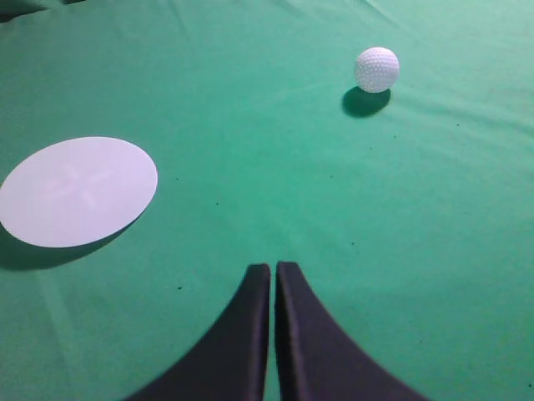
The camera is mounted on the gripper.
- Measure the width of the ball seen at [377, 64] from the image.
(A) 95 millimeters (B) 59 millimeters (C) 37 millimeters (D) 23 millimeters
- (C)
